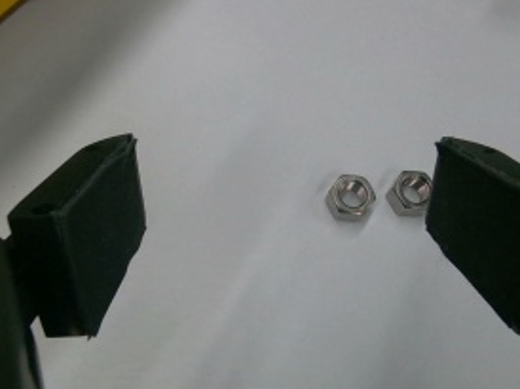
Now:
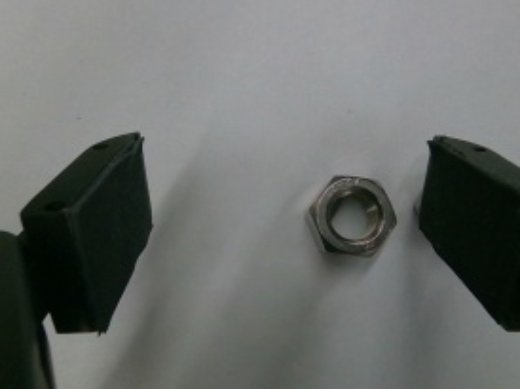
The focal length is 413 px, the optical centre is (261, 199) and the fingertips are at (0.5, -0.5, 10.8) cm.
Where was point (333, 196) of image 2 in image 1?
[341, 188]
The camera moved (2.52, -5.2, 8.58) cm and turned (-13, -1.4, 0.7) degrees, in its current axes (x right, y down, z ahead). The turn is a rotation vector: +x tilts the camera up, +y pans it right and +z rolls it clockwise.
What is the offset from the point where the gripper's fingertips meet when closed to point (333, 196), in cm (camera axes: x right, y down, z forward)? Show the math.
In image 1: (341, 188)
Lens distortion: small
Without the rotation = (341, 188) rotated by (13, 1.4, -0.7) degrees = (354, 91)
Disparity in y = 91 - 196 = -105 px
Pixels from centre = 91 - 199 = -108 px
Depth = (focal length × move down - pixels from centre × move ahead) / disparity = (413 × (-5.2) - (-108) × 8.58) / (-105) = (-2147.6 - (-926.64)) / (-105) = -1220.96 / (-105) = 11.6 cm
Right of the camera = (x - centre x) × depth / focal length = (333 - 261) × 11.6 / 413 = 2.0 cm
Down from the camera = (y - centre y) × depth / focal length = (196 - 199) × 11.6 / 413 = -0.1 cm
From the fingertips = (right, down, depth) - fingertips = (2.0, -0.1, 11.6) - (0.5, -0.5, 10.8) = (1.5, 0.4, 0.8) cm
Would closing now pinch that exact spot? maybe
